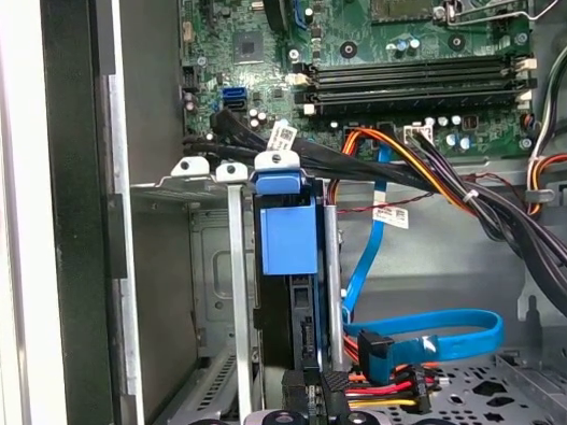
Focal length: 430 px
### I want to know how far the surface at (350, 62) is from the camera. I need it in centimeters.
~30.6 centimeters

### whether the surface at (155, 330) is farther from the viewer than the surface at (502, 293)
Answer yes or no.
no

### How far does the surface at (48, 209) lie from the point of view of this shot? I need it in centimeters.
~34.0 centimeters

### does the surface at (212, 385) exceed 40 centimeters in distance from the camera
Answer yes or no.
no

